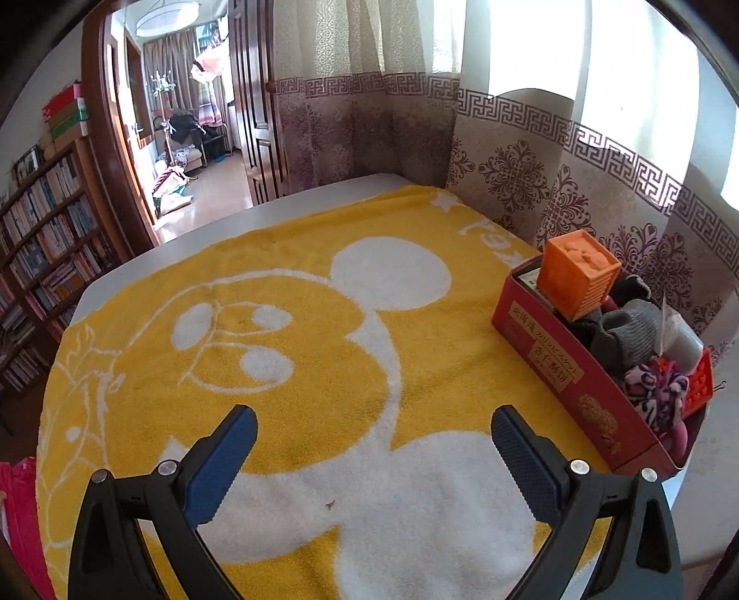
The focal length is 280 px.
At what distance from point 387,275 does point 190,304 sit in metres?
0.254

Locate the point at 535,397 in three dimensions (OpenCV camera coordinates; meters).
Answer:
(0.139, 0.062, 0.213)

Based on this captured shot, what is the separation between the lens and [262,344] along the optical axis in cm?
26.2

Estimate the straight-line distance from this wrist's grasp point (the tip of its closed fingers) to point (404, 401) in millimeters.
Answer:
94

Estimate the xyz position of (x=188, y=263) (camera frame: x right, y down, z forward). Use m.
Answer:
(-0.296, -0.098, 0.373)

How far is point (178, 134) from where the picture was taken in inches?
105.12

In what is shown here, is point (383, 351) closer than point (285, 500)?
No

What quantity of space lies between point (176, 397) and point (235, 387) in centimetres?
6.7

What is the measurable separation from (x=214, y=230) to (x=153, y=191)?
2864 millimetres

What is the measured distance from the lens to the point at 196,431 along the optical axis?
0.196 metres

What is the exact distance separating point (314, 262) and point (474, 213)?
0.936ft

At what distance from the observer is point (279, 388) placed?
0.228m

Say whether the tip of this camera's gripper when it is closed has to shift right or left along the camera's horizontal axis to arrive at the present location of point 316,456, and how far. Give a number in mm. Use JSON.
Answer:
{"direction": "left", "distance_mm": 42}

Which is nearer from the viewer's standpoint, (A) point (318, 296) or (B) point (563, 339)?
(B) point (563, 339)

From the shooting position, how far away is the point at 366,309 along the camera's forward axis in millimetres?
291

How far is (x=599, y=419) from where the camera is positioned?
0.165 m

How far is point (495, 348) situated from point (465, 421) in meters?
0.084

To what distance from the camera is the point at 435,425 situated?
0.663 ft

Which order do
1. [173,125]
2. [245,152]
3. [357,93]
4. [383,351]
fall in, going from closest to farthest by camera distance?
[383,351] → [357,93] → [245,152] → [173,125]

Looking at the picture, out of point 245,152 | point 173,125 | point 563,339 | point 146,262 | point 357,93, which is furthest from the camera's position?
point 173,125

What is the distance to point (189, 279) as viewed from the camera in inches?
13.54

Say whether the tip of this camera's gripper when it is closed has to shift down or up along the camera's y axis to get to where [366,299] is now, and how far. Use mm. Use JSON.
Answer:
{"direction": "up", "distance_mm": 62}

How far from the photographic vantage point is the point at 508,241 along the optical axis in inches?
15.17

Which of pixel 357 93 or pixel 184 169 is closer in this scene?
pixel 357 93

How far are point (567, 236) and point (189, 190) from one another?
374.4 cm

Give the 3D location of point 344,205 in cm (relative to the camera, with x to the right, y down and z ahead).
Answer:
(-5.5, -22.0, 48.6)

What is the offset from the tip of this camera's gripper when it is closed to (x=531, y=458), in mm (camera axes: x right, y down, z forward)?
(50, 8, -57)
